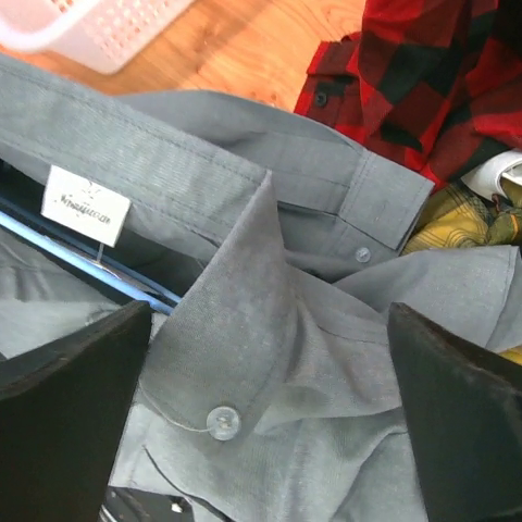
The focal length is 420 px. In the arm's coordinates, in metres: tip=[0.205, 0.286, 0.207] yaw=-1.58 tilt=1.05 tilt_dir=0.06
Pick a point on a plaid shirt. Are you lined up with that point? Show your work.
Plaid shirt: at (443, 86)
Where the gripper would land if lowered straight down: (270, 314)
Error right in the picture ~ 0.100 m
Error up in the picture ~ 0.162 m
Picture right, in the arm's axes = (cos(yaw), sin(yaw)) = (cos(-1.58), sin(-1.58)) = (-0.009, -1.000)
Picture up, in the arm's axes = (-sin(yaw), cos(yaw)) = (1.000, -0.009)
Move = error right * picture right + error up * picture up = 0.100 * (-0.009, -1.000) + 0.162 * (1.000, -0.009) = (0.161, -0.101) m
Target = tip + move = (0.205, 0.286) + (0.161, -0.101) = (0.366, 0.185) m
Length of the move = sqrt(0.161**2 + (-0.101)**2) = 0.190 m
Lined up (within 0.02 m)? 0.190 >= 0.02, so no
